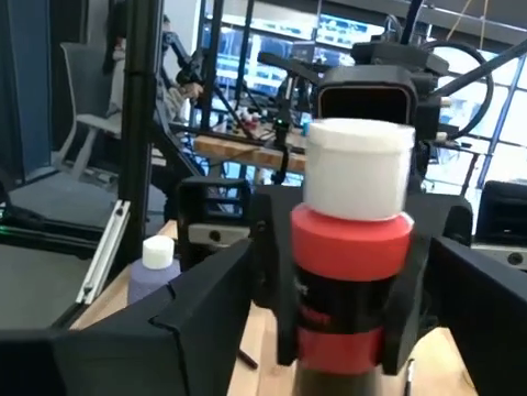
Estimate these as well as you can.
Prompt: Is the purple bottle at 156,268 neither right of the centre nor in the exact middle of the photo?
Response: yes

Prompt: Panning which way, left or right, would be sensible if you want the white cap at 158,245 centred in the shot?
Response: left

